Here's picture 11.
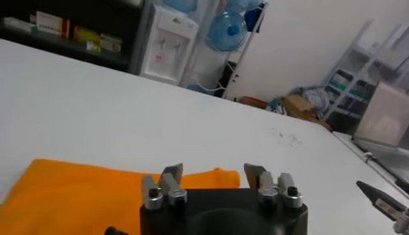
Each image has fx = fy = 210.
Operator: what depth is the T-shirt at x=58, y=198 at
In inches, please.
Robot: 9.0 inches
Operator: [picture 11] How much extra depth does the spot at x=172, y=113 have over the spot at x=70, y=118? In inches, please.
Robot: 5.5 inches
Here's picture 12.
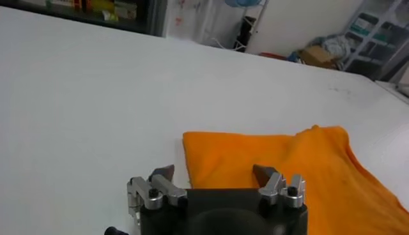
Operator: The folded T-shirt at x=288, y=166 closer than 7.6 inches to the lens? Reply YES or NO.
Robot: NO
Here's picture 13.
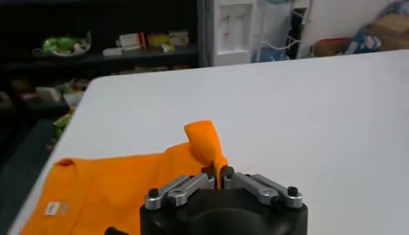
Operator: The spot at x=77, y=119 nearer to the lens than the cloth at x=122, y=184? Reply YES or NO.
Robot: NO
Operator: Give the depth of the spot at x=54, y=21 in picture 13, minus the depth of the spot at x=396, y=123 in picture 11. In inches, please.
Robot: 25.6 inches
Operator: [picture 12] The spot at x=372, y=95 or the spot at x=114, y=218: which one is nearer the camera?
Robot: The spot at x=114, y=218
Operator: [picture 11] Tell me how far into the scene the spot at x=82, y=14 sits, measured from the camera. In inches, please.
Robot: 57.8 inches
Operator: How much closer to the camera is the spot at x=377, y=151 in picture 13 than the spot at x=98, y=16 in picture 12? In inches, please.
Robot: 40.4 inches
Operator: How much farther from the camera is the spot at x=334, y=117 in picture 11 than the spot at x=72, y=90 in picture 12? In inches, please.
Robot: 88.7 inches
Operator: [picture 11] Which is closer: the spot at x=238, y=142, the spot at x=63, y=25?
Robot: The spot at x=238, y=142
